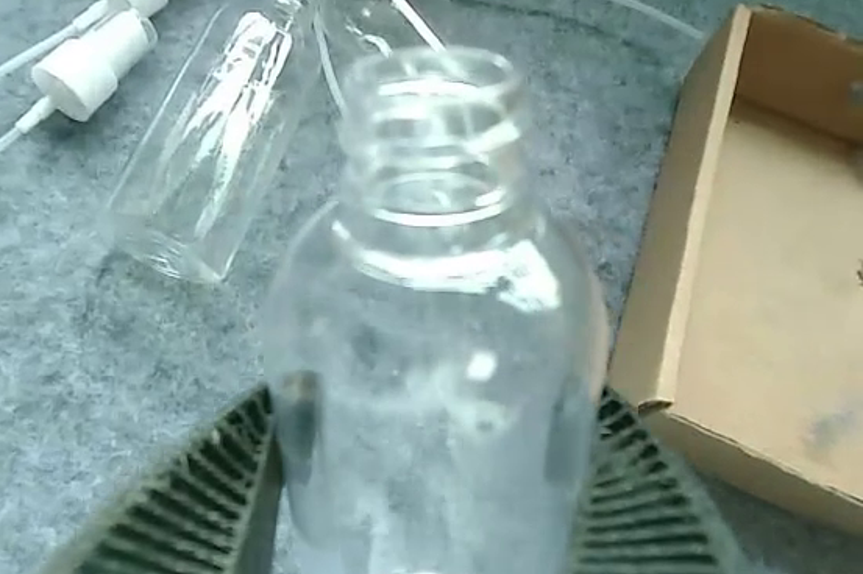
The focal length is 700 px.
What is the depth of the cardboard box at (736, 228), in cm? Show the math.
Physical size ≈ 15.7 cm
Endpoints: (736, 11), (736, 484)
Size in the image = 484 − 11 = 473 px
Depth = focal length × physical size ÷ size in the image = 700 × 15.7 ÷ 473 = 23.2 cm
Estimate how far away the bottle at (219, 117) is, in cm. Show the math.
Physical size ≈ 4.7 cm
Endpoints: (169, 92), (283, 149)
Size in the image = √((283 − 169)² + (149 − 92)²) = 127 px
Depth = focal length × physical size ÷ size in the image = 700 × 4.7 ÷ 127 = 25.9 cm
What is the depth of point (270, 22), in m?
0.27
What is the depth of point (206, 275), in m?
0.23
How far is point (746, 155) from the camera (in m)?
0.27
